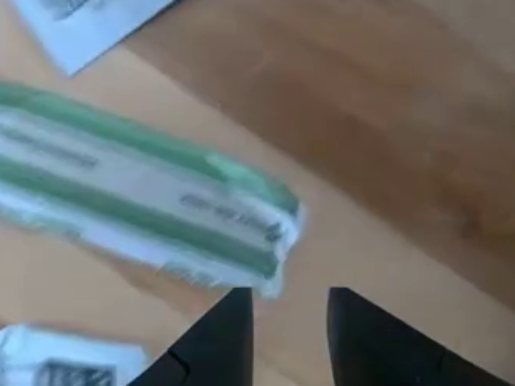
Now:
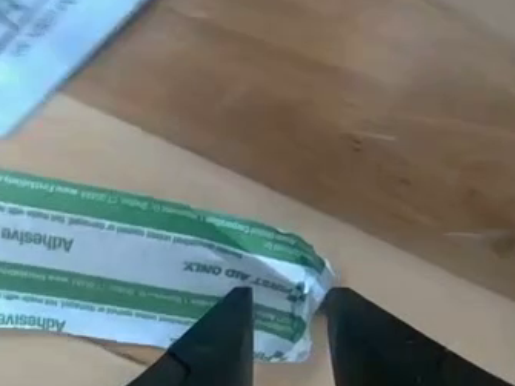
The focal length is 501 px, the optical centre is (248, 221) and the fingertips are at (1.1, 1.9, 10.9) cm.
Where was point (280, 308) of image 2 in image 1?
[257, 246]
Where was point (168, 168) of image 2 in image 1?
[190, 115]
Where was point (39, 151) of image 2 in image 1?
[95, 90]
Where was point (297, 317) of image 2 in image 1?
[272, 256]
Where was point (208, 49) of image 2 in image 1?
[244, 29]
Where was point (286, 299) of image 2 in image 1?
[264, 238]
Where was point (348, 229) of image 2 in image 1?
[325, 185]
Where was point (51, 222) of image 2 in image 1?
[84, 142]
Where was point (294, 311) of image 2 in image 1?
[269, 250]
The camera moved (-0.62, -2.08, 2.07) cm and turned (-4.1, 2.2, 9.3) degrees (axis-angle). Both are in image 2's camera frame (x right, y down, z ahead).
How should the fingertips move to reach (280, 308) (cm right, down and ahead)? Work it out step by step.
In image 1: (257, 246)
Lens distortion: small
Without the rotation = (257, 246) rotated by (4.1, -2.2, -9.3) degrees = (239, 210)
Parallax in y = 210 - 308 = -98 px
Pixels from centre = 210 - 221 = -11 px
Depth = (focal length × move down - pixels from centre × move ahead) / parallax = (501 × (-2.08) - (-11) × 2.07) / (-98) = (-1042.08 - (-22.77)) / (-98) = -1019.31 / (-98) = 10.4 cm
Right of the camera = (x - centre x) × depth / focal length = (280 - 248) × 10.4 / 501 = 0.7 cm
Down from the camera = (y - centre y) × depth / focal length = (308 - 221) × 10.4 / 501 = 1.8 cm
Offset = (right, down, depth) - fingertips = (0.7, 1.8, 10.4) - (1.1, 1.9, 10.9) = (-0.4, -0.1, -0.5) cm
Between the fingers? yes
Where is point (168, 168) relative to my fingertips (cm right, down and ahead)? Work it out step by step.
In image 1: (190, 115)
Lens distortion: small
Without the rotation = (190, 115) rotated by (4.1, -2.2, -9.3) degrees = (150, 89)
Parallax in y = 89 - 168 = -79 px
Pixels from centre = 89 - 221 = -132 px
Depth = (focal length × move down - pixels from centre × move ahead) / parallax = (501 × (-2.08) - (-132) × 2.07) / (-79) = (-1042.08 - (-273.24)) / (-79) = -768.84 / (-79) = 9.7 cm
Right of the camera = (x - centre x) × depth / focal length = (168 - 248) × 9.7 / 501 = -1.5 cm
Down from the camera = (y - centre y) × depth / focal length = (168 - 221) × 9.7 / 501 = -1.0 cm
Offset = (right, down, depth) - fingertips = (-1.5, -1.0, 9.7) - (1.1, 1.9, 10.9) = (-2.6, -2.9, -1.2) cm
Between the fingers? no
